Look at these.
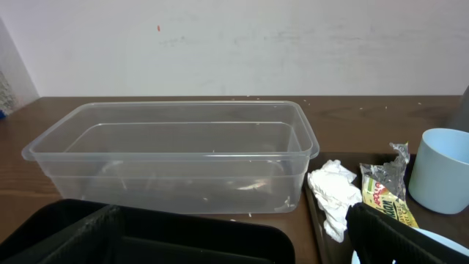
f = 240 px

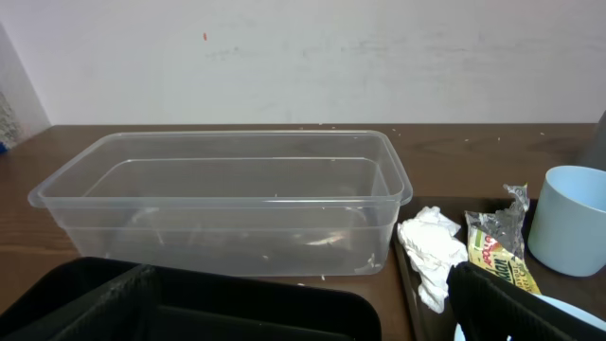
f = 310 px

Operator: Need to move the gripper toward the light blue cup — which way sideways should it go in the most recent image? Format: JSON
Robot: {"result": "right"}
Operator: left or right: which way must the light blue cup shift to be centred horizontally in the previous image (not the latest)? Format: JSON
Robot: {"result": "left"}
